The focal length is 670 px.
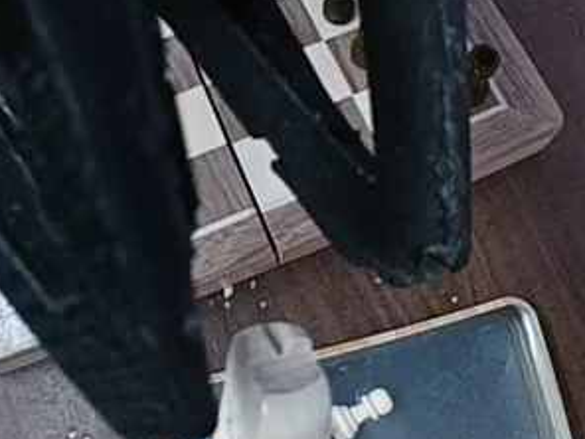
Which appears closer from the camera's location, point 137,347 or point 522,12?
point 137,347

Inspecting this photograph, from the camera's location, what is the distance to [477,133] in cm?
28.4

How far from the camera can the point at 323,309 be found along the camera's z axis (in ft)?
0.95

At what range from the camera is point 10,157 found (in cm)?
6.6

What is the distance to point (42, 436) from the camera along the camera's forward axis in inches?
10.89

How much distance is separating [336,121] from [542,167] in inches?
9.31

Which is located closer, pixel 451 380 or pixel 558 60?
pixel 451 380

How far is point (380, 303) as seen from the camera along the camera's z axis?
0.954 ft

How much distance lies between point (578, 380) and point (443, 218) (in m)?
0.23

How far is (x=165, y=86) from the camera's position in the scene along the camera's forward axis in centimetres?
5.2

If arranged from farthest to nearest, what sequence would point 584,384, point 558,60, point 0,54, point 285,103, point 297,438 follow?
point 558,60, point 584,384, point 285,103, point 297,438, point 0,54

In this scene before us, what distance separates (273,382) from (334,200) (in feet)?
0.10

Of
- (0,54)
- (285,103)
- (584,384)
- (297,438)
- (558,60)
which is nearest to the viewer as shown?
(0,54)

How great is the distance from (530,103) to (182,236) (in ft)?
0.88

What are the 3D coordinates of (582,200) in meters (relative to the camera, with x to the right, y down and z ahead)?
(0.138, -0.006, 0.301)

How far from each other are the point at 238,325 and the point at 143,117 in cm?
24.8

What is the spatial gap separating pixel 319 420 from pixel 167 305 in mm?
34

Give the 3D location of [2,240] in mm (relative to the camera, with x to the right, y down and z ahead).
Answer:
(-28, 2, 61)

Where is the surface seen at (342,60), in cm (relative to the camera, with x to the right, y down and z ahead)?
(2.3, -7.1, 29.5)

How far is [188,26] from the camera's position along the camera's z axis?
0.11m

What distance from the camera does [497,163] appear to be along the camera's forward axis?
291 millimetres

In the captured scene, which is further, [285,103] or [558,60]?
[558,60]

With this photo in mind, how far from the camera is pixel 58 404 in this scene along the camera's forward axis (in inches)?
11.05
